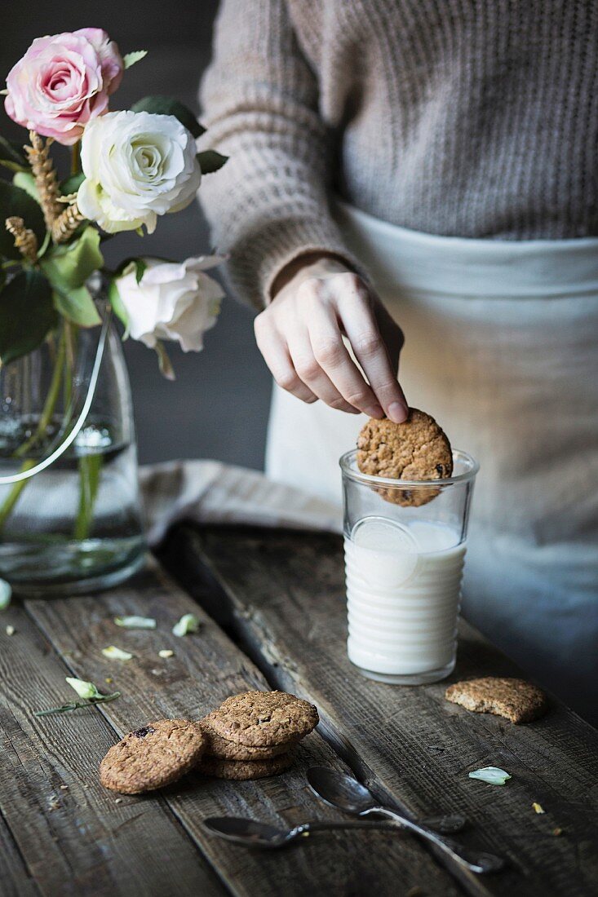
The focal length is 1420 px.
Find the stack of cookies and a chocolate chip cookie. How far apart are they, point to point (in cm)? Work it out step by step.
Stack of cookies: at (213, 744), depth ~ 73.6 cm
Chocolate chip cookie: at (263, 718), depth ~ 74.1 cm
Difference across the image ~ 2.9 cm
Depth difference = 74.1 - 73.6 = 0.5 cm
Straight-line distance = sqrt(difference across the image**2 + depth difference**2) = sqrt(2.9**2 + 0.5**2) = 2.9 cm
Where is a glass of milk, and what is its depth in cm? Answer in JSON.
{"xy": [405, 570], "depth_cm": 81.2}
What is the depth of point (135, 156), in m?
0.778
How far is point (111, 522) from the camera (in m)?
0.956
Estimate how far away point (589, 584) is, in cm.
107.7
